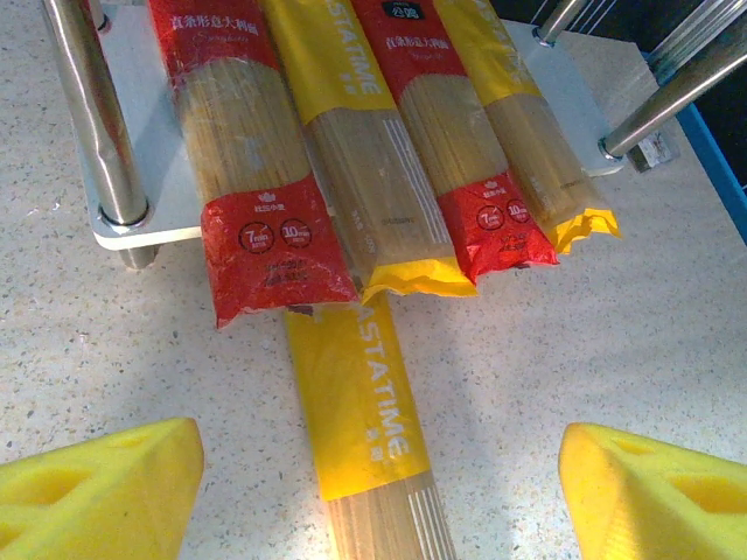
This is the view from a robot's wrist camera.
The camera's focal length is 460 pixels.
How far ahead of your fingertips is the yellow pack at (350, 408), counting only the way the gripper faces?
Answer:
6.9 in.
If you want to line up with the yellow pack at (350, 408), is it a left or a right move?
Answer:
Left.
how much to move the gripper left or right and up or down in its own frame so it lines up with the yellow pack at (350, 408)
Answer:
Left by 0.8 in, then down by 6.0 in.
